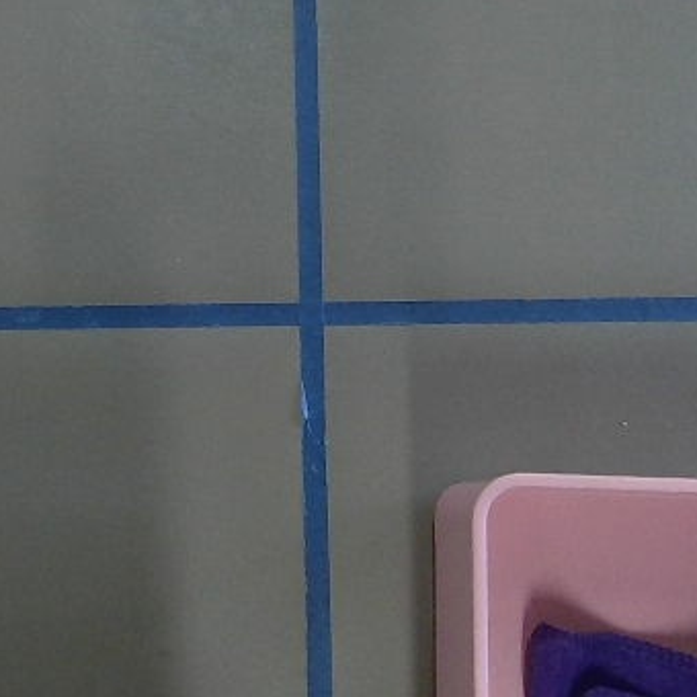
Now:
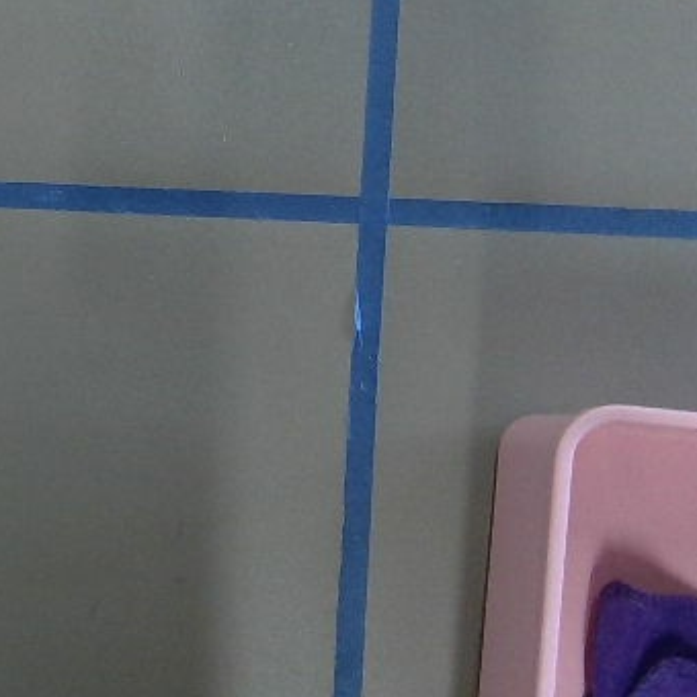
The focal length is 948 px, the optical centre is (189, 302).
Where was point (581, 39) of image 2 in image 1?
[473, 159]
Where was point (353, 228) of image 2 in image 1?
[295, 330]
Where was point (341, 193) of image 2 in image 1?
[282, 300]
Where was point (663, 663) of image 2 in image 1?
[589, 693]
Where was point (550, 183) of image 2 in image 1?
[458, 281]
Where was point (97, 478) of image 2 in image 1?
[84, 567]
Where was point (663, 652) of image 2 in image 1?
[588, 684]
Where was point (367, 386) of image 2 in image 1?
[317, 467]
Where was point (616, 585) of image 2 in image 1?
[543, 627]
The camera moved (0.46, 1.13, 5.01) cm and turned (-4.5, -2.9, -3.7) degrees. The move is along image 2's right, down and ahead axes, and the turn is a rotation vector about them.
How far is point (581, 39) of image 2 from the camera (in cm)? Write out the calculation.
Match in image 1: (473, 159)
Lens distortion: small
With the camera's turn undone = (473, 159) rotated by (4.5, 2.9, 3.7) degrees = (542, 100)
Shift in y = 100 - 39 = 61 px
Pixels from centre = 100 - 302 = -202 px
Depth = (focal length * move down - pixels from centre * move ahead) / shift = (948 * 1.13 - (-202) * 5.01) / 61 = (1071.24 - (-1012.02)) / 61 = 2083.26 / 61 = 34.2 cm
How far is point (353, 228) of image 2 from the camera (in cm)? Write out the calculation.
Match in image 1: (295, 330)
Lens distortion: small
With the camera's turn undone = (295, 330) rotated by (4.5, 2.9, 3.7) degrees = (344, 264)
Shift in y = 264 - 228 = 36 px
Pixels from centre = 264 - 302 = -38 px
Depth = (focal length * move down - pixels from centre * move ahead) / shift = (948 * 1.13 - (-38) * 5.01) / 36 = (1071.24 - (-190.38)) / 36 = 1261.62 / 36 = 35.0 cm
